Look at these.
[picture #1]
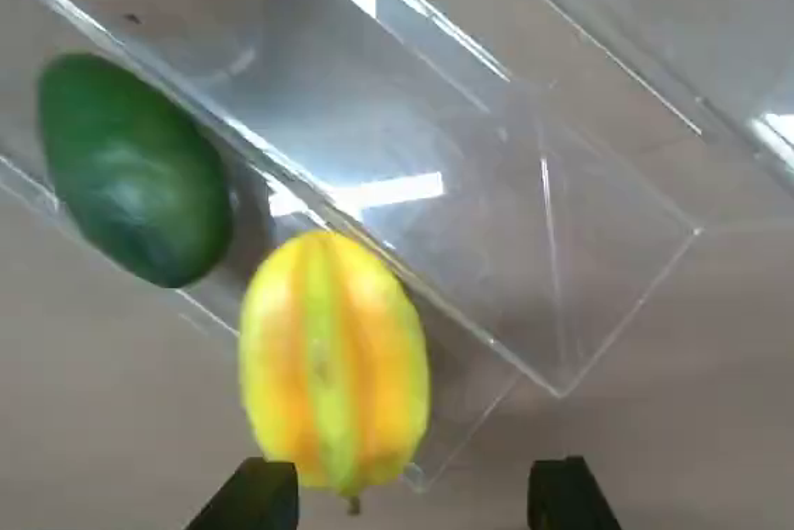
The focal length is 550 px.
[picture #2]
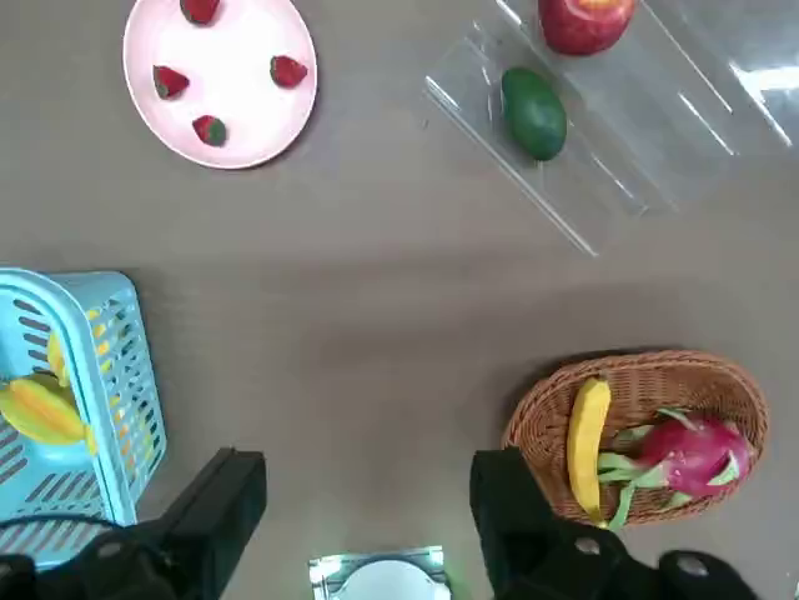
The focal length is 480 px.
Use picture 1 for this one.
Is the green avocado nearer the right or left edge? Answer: Left
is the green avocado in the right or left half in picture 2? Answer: Right
